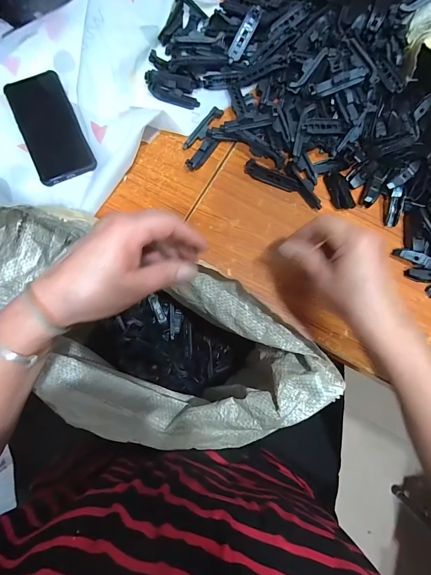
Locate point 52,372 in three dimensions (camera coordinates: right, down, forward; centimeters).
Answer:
(-19.9, 10.3, 36.8)

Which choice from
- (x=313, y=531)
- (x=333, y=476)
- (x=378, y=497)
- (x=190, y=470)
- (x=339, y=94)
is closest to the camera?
(x=313, y=531)

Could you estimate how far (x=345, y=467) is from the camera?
0.899 meters

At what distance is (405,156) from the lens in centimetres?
38.6

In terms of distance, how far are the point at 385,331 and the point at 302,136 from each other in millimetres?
255

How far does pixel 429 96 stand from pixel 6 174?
1.863 feet

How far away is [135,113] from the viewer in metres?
0.376

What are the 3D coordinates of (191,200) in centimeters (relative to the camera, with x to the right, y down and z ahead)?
(-3.1, -11.6, 40.1)

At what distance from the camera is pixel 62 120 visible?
41.2 cm

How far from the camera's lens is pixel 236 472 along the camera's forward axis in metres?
0.329

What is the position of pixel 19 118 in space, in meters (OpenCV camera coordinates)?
(-0.265, -0.228, 0.404)

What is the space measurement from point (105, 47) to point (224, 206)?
0.259 meters

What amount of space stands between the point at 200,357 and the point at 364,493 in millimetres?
720

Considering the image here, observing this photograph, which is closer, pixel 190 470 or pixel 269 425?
pixel 190 470

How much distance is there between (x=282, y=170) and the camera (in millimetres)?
411

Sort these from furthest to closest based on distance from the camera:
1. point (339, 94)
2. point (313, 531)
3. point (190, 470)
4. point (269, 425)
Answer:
point (339, 94), point (269, 425), point (190, 470), point (313, 531)

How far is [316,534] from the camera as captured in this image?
23.5 centimetres

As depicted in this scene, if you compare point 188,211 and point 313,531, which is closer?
point 313,531

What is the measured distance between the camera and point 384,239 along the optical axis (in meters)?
0.395

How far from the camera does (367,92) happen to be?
1.272 feet

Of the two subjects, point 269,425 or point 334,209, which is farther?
point 334,209

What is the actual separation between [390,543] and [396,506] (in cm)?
9.2

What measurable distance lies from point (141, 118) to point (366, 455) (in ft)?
3.326
